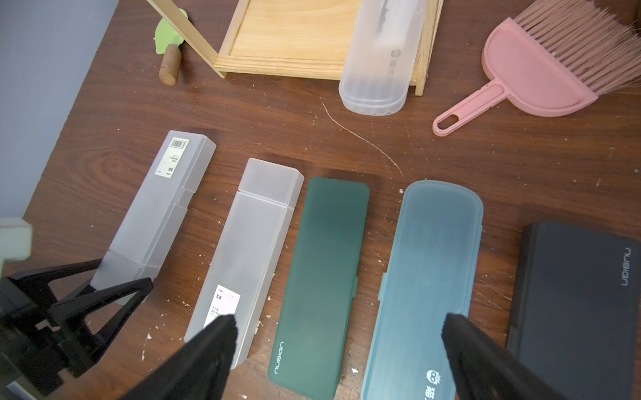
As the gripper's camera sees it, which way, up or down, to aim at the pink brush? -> Up.
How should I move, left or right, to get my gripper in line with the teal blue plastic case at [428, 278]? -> Right.
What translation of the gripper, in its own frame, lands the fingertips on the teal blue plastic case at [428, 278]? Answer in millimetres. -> Right by 94 millimeters / down by 70 millimeters / forward by 100 millimeters.
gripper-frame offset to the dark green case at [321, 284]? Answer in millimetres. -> Left by 8 millimeters / down by 87 millimeters / forward by 109 millimeters.
